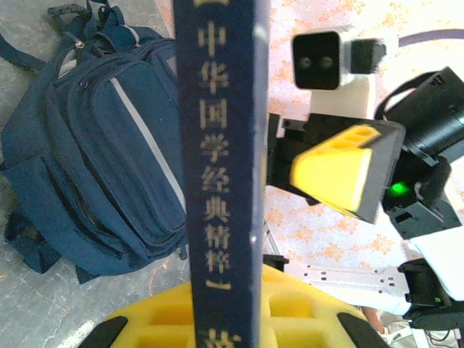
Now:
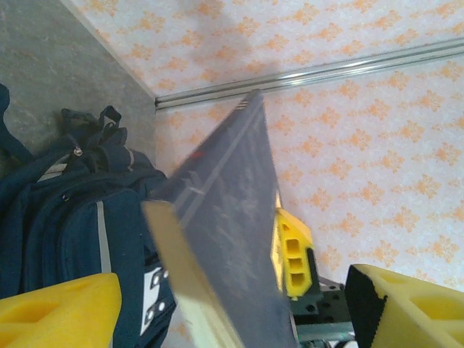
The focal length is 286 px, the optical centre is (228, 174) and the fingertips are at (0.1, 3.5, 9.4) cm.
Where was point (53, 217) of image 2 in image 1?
[82, 102]
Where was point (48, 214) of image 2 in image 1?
[76, 101]
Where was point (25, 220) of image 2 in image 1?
[61, 111]
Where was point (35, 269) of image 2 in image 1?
[90, 144]
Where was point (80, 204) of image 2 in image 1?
[96, 84]
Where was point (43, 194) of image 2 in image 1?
[65, 87]
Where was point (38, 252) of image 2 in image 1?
[85, 132]
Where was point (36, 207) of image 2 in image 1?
[65, 99]
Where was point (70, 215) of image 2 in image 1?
[92, 96]
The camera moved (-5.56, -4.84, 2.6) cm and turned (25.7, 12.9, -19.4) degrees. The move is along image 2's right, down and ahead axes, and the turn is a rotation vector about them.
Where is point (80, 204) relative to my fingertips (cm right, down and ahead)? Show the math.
In image 1: (96, 84)
Lens distortion: small
With the camera's turn undone = (96, 84) rotated by (-25.7, -12.9, 19.4) degrees = (41, 159)
Shift in y = 159 − 204 = -45 px
Pixels from centre = 159 − 174 = -15 px
Depth = (focal length × move down − pixels from centre × move ahead) ÷ shift = (286 × (-4.84) − (-15) × 2.6) ÷ (-45) = (-1384.24 − (-39)) ÷ (-45) = -1345.24 ÷ (-45) = 29.9 cm
Right of the camera = (x − centre x) × depth ÷ focal length = (80 − 228) × 29.9 ÷ 286 = -15.5 cm
Down from the camera = (y − centre y) × depth ÷ focal length = (204 − 174) × 29.9 ÷ 286 = 3.1 cm
Offset = (right, down, depth) − fingertips = (-15.5, 3.1, 29.9) − (0.1, 3.5, 9.4) = (-15.6, -0.4, 20.5) cm
Would closing now pinch that exact spot? no
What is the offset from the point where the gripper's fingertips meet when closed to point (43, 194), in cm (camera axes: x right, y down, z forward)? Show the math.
In image 1: (65, 87)
Lens distortion: small
With the camera's turn undone = (65, 87) rotated by (-25.7, -12.9, 19.4) degrees = (6, 149)
Shift in y = 149 − 194 = -45 px
Pixels from centre = 149 − 174 = -25 px
Depth = (focal length × move down − pixels from centre × move ahead) ÷ shift = (286 × (-4.84) − (-25) × 2.6) ÷ (-45) = (-1384.24 − (-65)) ÷ (-45) = -1319.24 ÷ (-45) = 29.3 cm
Right of the camera ≈ -19.1 cm
Down from the camera ≈ 2.1 cm
Offset = (right, down, depth) − fingertips = (-19.1, 2.1, 29.3) − (0.1, 3.5, 9.4) = (-19.2, -1.4, 19.9) cm
Would closing now pinch that exact spot? no
